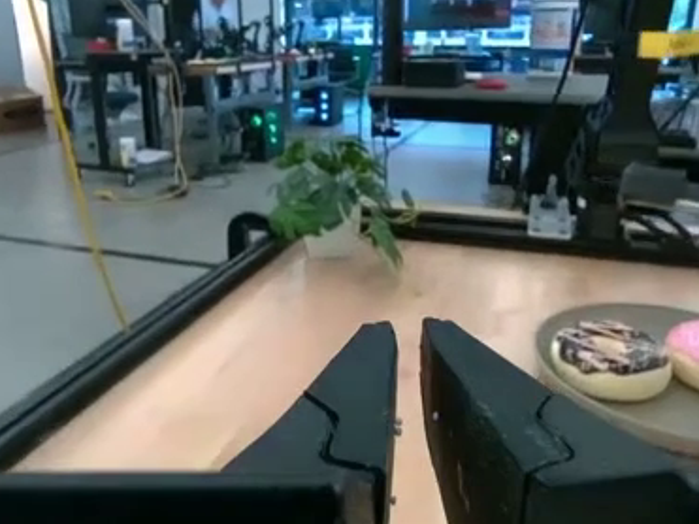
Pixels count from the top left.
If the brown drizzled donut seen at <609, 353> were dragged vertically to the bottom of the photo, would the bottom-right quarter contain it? yes
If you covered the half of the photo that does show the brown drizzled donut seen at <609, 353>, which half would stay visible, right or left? left
